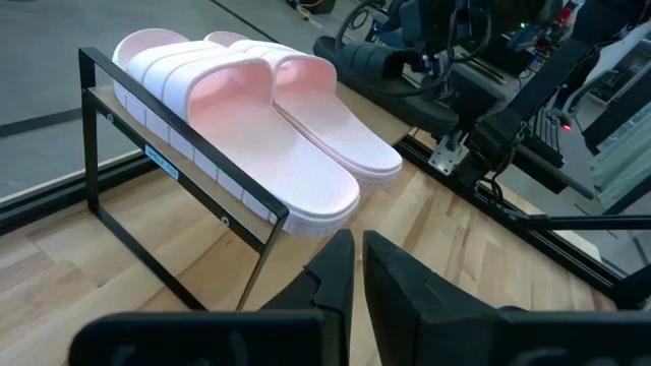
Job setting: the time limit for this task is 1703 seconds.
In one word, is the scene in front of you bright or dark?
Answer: Bright
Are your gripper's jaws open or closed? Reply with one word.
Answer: Open
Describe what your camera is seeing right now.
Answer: A pair of pale pink slide sandals sits on a small black-framed rack over a wooden tabletop, with my black gripper in front and dark slippers and robotic equipment behind.
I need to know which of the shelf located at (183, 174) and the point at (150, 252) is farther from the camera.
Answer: The point at (150, 252)
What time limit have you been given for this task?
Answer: The time limit for this task is 1703 seconds.
